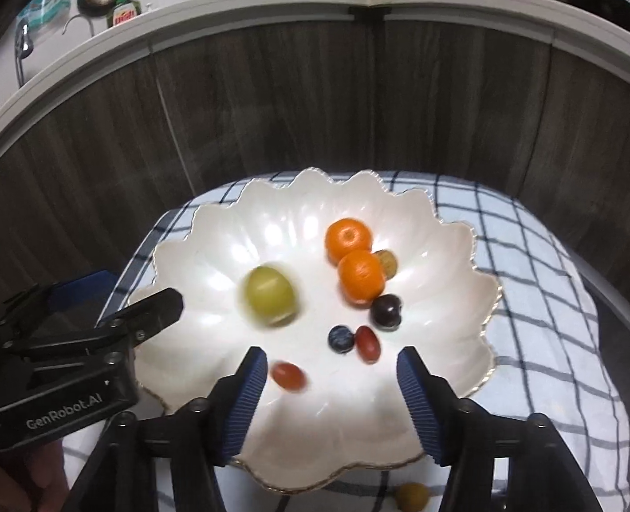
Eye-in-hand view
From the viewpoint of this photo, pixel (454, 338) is 6.7 in away.
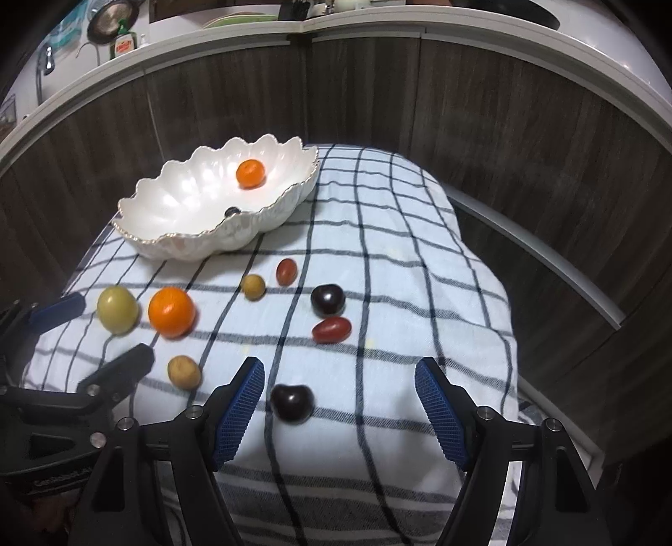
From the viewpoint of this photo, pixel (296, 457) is 5.4 in away.
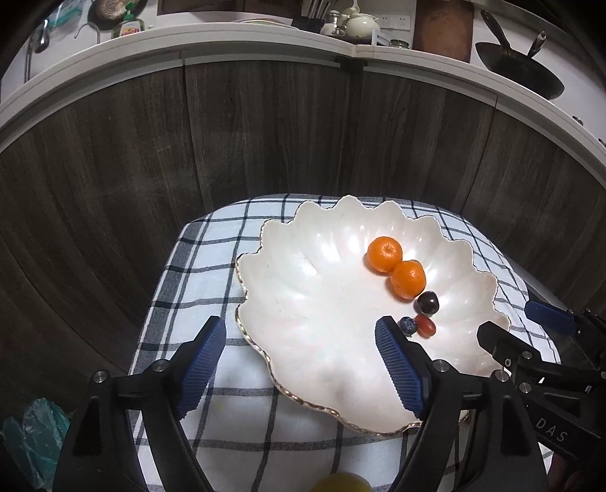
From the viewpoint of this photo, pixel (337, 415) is 4.8 in away.
